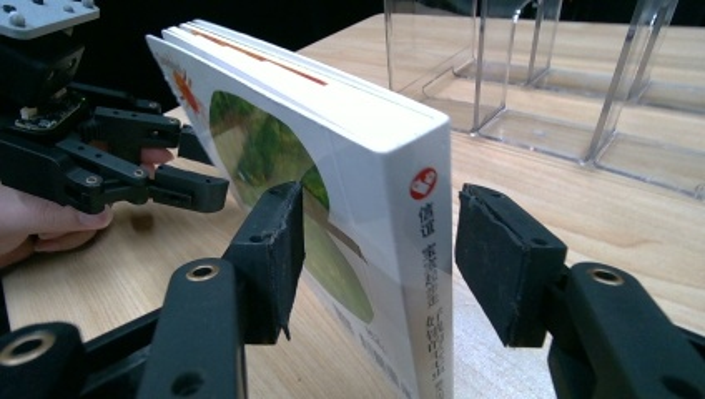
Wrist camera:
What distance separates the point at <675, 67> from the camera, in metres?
0.313m
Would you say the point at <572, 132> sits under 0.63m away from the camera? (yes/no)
yes
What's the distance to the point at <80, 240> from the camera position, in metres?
0.251m
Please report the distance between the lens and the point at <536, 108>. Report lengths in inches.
11.9in
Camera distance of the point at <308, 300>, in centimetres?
19.4cm
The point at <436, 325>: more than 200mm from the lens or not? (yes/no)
no
